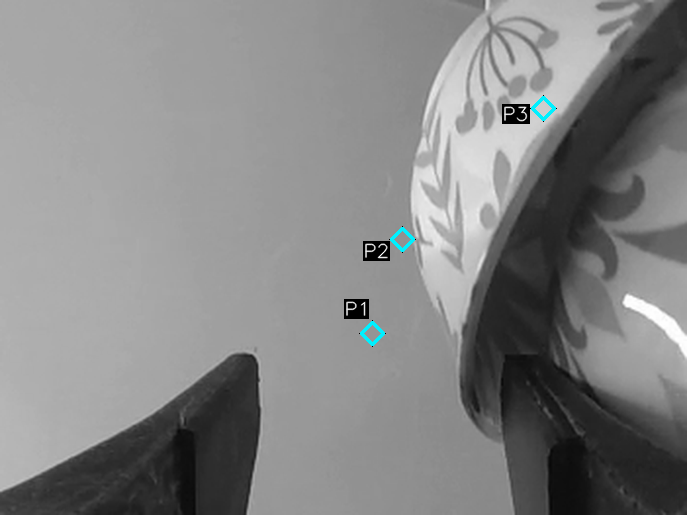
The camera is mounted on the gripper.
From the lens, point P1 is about 64.1 centimetres away.
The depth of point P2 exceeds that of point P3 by 51.6 centimetres.
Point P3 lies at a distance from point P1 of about 53.2 centimetres.
